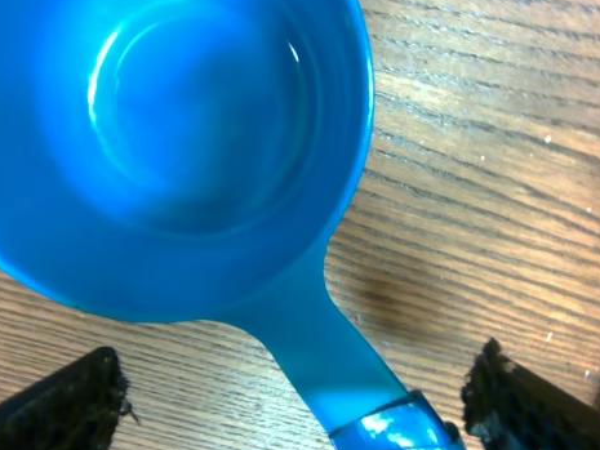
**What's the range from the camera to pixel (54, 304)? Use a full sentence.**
In camera coordinates, pixel (54, 304) has a depth of 139 mm.

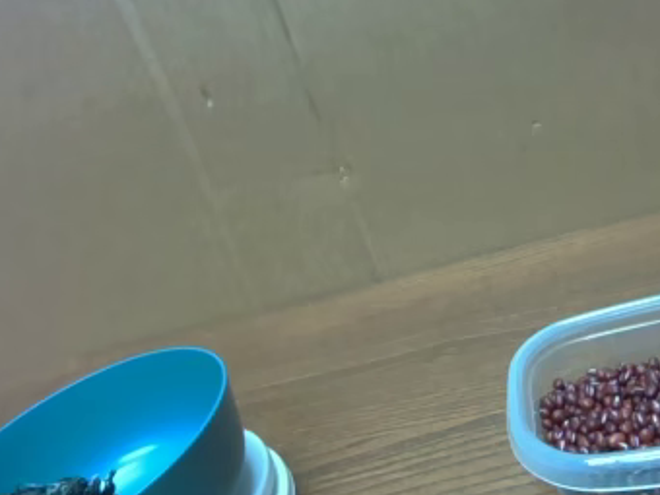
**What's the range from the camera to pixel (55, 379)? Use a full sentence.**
In camera coordinates, pixel (55, 379) has a depth of 753 mm.

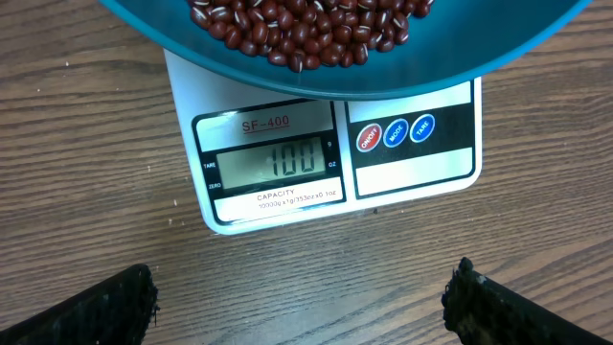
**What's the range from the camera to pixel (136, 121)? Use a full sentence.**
In camera coordinates, pixel (136, 121) has a depth of 163 mm.

